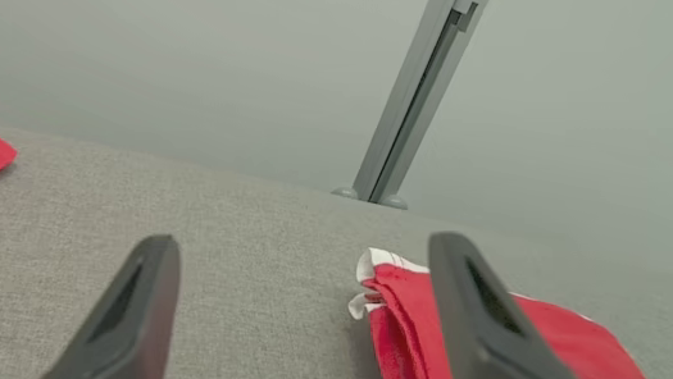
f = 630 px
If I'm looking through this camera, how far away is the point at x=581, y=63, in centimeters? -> approx. 77.8 centimeters
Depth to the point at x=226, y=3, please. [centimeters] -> approx. 66.1 centimeters
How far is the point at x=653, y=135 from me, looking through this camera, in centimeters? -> approx. 84.7 centimeters
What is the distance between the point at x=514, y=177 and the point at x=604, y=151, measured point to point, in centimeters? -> approx. 12.3 centimeters
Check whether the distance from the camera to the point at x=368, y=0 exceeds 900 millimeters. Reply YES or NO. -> NO
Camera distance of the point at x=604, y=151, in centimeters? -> approx. 85.0 centimeters
